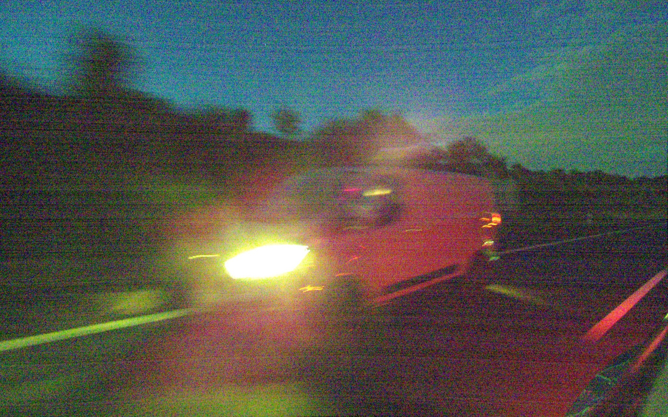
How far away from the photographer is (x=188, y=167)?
1686 centimetres

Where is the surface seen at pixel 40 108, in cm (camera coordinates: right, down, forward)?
(-1182, -379, 1411)

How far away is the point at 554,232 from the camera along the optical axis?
19.9 meters

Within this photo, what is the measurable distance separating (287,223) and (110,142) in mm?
13580

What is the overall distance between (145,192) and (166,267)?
6789 mm

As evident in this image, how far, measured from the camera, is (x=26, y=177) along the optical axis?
11961 mm

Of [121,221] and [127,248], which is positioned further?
[121,221]

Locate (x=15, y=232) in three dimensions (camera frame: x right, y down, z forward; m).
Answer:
(-8.40, 0.72, 9.24)

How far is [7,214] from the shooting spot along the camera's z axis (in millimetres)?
9945

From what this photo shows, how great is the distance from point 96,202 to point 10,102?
831 cm

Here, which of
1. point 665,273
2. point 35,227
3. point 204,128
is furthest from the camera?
point 204,128

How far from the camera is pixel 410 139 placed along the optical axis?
25.6 m

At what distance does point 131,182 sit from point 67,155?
2.30 meters

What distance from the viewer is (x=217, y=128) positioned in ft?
63.0

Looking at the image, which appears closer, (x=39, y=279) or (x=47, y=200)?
(x=39, y=279)

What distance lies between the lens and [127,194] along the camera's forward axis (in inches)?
517

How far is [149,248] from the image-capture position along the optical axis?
30.8ft

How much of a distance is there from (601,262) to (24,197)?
56.0 ft

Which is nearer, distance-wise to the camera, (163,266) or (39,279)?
(39,279)

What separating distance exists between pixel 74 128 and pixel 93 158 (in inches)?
79.2

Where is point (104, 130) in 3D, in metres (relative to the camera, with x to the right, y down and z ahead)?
(-9.44, -3.00, 14.50)

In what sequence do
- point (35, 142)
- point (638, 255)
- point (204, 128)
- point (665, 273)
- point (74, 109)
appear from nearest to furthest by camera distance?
point (665, 273), point (638, 255), point (35, 142), point (74, 109), point (204, 128)

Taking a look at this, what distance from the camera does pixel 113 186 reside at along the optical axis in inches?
512
